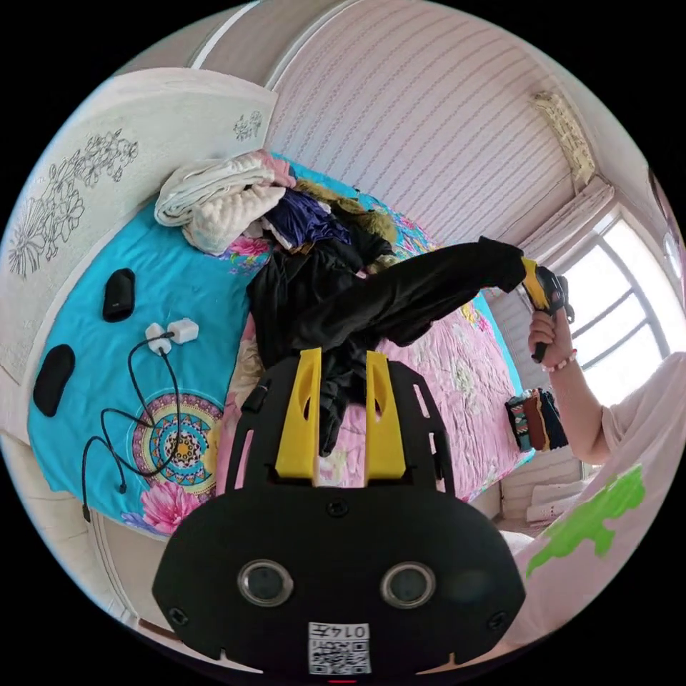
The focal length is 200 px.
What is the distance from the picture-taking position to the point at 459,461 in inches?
25.62

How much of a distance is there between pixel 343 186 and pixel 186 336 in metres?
1.816

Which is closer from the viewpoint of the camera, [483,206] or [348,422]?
[348,422]

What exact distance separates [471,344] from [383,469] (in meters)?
1.369

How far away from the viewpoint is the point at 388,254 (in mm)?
864

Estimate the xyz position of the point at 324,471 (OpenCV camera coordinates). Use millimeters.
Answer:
(-47, 269, 398)

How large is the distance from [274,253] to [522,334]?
301.9cm

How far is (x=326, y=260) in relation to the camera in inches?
25.80

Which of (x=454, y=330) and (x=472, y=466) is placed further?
(x=454, y=330)

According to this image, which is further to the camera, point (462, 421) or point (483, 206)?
point (483, 206)

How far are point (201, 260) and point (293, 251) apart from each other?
0.319 m

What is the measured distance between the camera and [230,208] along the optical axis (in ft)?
1.498

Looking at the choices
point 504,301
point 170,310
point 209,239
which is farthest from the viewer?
point 504,301

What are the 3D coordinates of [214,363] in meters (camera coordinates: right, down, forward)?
(-0.301, 0.030, 0.406)

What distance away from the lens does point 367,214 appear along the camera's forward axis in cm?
86.8

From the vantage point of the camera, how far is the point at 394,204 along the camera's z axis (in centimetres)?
169.6

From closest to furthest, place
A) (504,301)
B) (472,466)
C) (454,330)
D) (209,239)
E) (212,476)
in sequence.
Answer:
1. (212,476)
2. (209,239)
3. (472,466)
4. (454,330)
5. (504,301)

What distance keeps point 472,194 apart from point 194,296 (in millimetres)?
2405

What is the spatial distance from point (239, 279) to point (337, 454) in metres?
0.561

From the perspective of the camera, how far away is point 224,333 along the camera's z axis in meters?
0.452

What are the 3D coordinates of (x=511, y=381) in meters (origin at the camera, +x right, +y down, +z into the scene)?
(1.423, 0.271, 1.359)

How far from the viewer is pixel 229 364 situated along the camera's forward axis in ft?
1.397

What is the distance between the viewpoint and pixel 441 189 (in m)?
1.449
